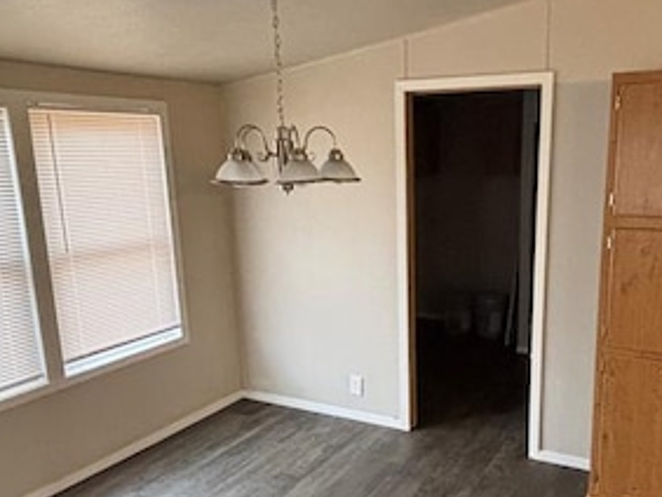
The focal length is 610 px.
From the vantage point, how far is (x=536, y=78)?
309 centimetres

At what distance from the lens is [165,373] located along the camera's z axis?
13.3 feet

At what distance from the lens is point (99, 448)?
12.0ft

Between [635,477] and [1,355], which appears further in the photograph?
[1,355]

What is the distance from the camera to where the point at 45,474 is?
3405mm

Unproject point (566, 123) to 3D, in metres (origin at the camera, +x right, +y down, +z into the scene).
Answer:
(1.23, -0.64, 3.04)

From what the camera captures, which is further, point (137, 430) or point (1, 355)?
point (137, 430)

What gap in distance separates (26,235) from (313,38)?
176 cm

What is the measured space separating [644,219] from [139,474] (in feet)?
9.90

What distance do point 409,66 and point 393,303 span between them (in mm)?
1408

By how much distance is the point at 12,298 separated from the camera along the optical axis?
3326mm

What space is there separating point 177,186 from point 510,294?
3135 millimetres

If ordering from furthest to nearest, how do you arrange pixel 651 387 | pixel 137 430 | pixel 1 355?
pixel 137 430 > pixel 1 355 > pixel 651 387

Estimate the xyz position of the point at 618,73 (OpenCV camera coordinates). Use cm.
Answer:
(128, -77, 258)

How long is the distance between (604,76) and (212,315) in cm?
294

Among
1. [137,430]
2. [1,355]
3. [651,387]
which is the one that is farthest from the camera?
[137,430]

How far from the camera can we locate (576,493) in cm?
295

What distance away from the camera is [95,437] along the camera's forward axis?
365cm

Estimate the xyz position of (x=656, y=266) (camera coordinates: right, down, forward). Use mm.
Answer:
(1480, 79, 2560)

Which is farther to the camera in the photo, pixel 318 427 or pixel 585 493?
pixel 318 427

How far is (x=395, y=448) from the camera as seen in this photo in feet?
11.9

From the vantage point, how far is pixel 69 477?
3510 mm

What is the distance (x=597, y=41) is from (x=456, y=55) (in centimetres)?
75
